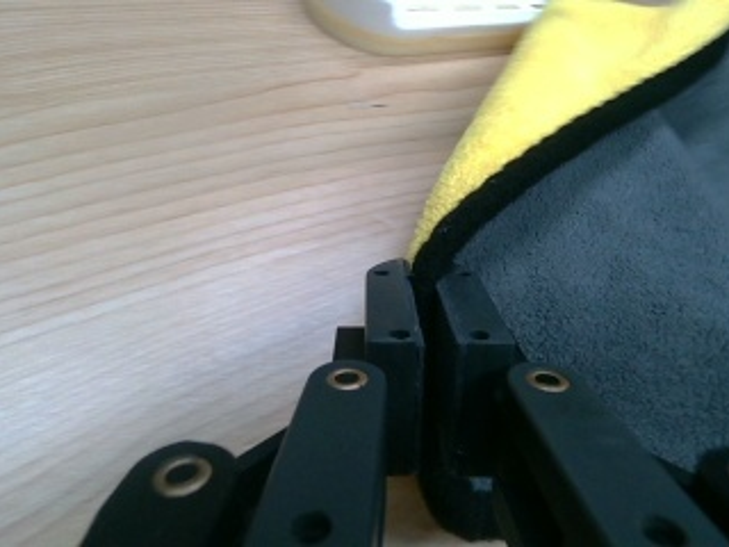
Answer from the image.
I'd like the distance from the camera to pixel (108,178).
Close to 14.8 cm.
Would you say the cloth at (618,260) lies more than 40 cm from where the camera is? True or false?
false
How far off is pixel (429,67) from the cloth at (618,260)?
12.7 cm or so.
